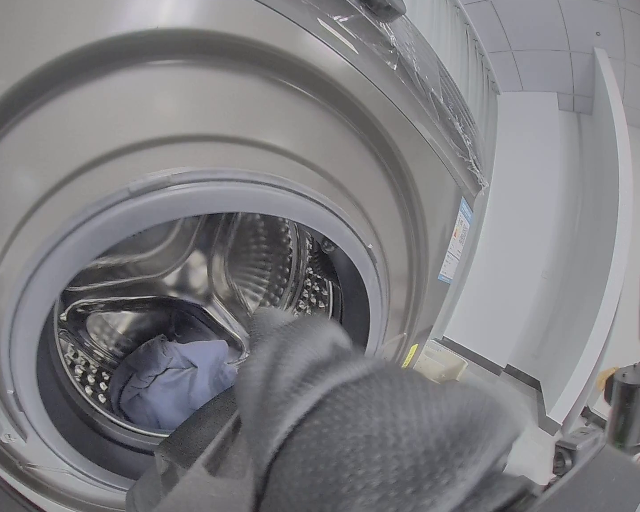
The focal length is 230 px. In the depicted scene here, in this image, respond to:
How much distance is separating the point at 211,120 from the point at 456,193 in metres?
0.29

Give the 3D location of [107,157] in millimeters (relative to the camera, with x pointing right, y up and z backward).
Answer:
(-99, 50, -77)

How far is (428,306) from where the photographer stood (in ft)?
1.00

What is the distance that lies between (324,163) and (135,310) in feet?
1.34

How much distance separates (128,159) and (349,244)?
0.15 m

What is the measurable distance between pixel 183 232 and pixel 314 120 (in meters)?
0.31

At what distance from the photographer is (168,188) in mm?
96

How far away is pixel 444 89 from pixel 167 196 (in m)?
0.29

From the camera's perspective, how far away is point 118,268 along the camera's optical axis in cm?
29.5

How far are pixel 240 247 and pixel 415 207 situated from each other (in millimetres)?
328

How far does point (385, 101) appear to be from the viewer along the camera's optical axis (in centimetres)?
16.1

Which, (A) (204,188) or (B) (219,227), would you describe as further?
(B) (219,227)

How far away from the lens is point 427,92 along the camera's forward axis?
7.20 inches

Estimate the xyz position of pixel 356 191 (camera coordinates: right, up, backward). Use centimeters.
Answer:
(3.0, 5.1, -18.0)

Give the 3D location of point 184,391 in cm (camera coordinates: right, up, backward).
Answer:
(-19.9, -20.7, -27.6)

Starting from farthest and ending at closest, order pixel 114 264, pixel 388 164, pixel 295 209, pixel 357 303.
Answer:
pixel 114 264
pixel 357 303
pixel 388 164
pixel 295 209

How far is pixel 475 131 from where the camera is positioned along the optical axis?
295mm

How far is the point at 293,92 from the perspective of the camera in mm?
126

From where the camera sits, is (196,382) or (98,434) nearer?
(98,434)

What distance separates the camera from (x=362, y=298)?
22.2cm

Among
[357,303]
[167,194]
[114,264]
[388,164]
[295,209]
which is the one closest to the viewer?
[167,194]

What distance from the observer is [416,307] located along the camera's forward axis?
0.29 meters

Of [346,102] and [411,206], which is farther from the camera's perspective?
[411,206]
